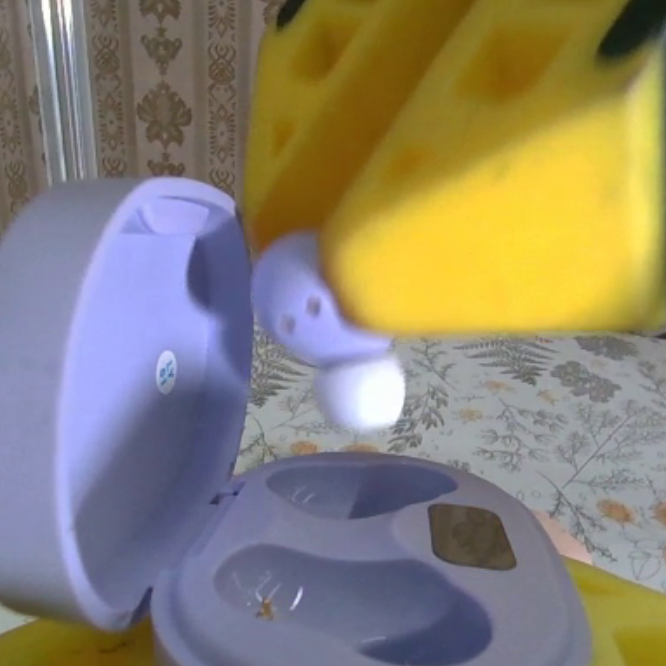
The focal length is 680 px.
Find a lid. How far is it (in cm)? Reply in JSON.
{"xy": [101, 392], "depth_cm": 6.6}
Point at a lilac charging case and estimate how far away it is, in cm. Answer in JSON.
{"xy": [348, 606], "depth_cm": 6.4}
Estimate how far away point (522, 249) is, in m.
0.069
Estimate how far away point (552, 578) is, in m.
0.064
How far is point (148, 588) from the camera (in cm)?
6.3
